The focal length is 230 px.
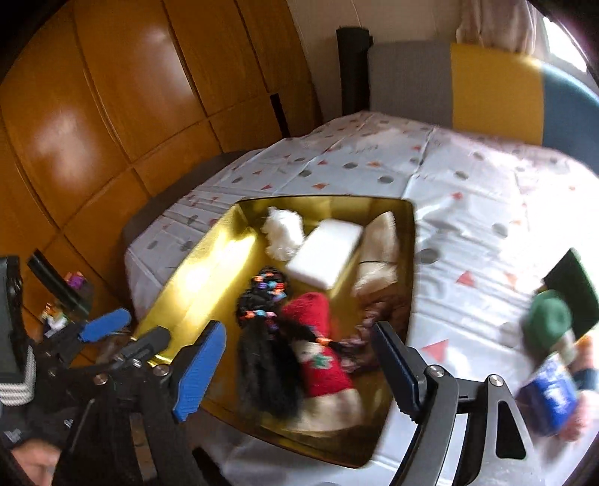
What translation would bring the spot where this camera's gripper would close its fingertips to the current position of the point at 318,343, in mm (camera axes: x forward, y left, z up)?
(43, -15, -28)

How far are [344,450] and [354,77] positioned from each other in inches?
47.87

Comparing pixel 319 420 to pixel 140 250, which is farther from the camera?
pixel 140 250

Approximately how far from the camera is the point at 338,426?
134 millimetres

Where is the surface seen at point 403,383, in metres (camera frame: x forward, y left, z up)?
(0.073, -0.041, -0.048)

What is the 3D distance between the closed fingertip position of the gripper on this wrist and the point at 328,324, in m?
0.070

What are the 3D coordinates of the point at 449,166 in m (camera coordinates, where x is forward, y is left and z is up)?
(0.377, -0.319, 0.199)

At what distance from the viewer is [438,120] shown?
62.8 cm

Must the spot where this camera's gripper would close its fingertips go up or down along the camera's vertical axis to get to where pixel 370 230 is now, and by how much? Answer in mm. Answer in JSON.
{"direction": "up", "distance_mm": 72}

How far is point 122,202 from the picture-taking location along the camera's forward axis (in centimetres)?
66.3

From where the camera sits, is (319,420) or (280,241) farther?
(280,241)

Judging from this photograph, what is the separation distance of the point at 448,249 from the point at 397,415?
20.2cm

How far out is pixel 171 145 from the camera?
0.734 metres

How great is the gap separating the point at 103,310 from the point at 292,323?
3.169 ft

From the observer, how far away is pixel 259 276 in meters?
0.253

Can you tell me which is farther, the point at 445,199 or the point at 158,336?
the point at 445,199

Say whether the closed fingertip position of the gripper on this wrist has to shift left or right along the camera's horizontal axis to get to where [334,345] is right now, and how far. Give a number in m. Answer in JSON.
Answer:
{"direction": "right", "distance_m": 0.029}

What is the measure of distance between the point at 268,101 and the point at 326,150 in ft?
2.408

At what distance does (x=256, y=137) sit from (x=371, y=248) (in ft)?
3.375

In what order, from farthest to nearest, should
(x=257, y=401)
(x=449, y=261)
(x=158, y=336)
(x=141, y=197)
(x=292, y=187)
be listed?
(x=141, y=197) → (x=292, y=187) → (x=449, y=261) → (x=257, y=401) → (x=158, y=336)

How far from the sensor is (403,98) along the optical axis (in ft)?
2.212

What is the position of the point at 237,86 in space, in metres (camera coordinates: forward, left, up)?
(0.823, 0.283, 0.816)

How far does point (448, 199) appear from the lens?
30.7cm

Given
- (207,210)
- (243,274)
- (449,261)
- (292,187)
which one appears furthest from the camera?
(207,210)

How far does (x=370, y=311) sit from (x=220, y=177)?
585 millimetres

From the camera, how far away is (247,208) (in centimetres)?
36.2

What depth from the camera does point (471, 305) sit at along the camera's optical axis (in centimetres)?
18.8
